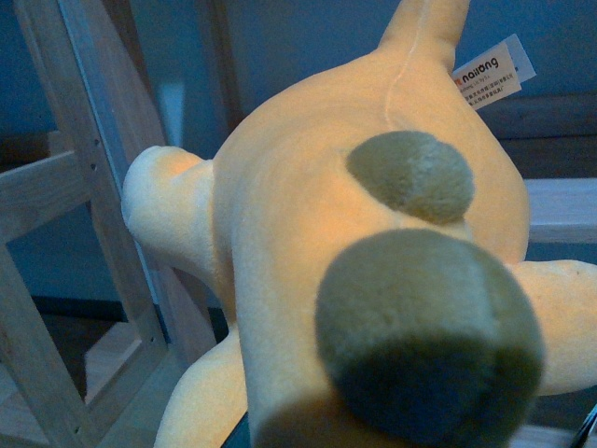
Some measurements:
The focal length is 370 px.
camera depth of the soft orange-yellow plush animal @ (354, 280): 6.1cm
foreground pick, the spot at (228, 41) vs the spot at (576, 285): the spot at (576, 285)
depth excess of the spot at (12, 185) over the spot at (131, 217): 37.6cm
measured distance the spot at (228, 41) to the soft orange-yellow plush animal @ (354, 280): 60.8cm
